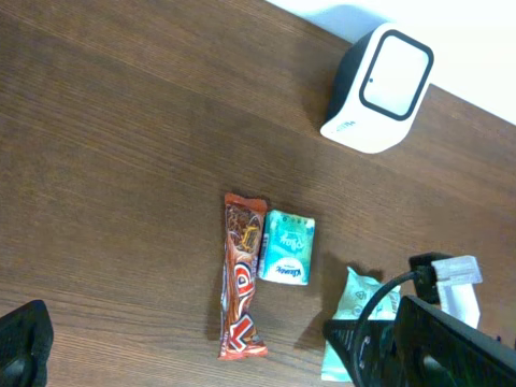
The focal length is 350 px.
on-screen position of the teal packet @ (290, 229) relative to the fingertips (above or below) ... above
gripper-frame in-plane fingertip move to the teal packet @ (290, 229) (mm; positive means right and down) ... (+71, +130)
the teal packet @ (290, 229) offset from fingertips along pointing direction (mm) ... 255
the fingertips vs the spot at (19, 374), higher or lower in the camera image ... higher
